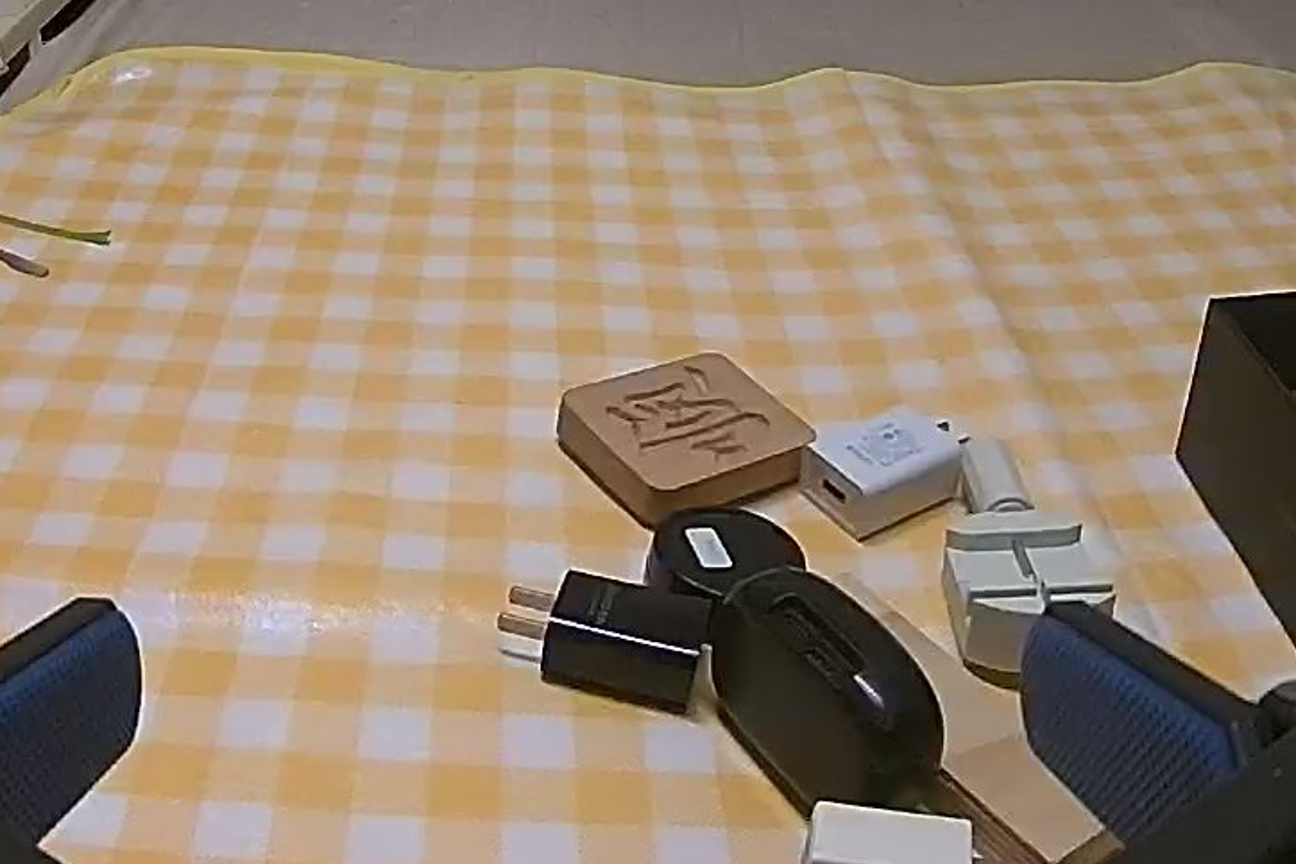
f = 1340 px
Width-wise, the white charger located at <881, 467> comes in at 39 mm.
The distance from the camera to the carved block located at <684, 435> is 466 mm.
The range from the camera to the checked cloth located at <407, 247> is 607 mm.
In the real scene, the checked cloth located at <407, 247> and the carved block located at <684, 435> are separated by 195 mm, point to point.
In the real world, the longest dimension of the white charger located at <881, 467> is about 55 mm.
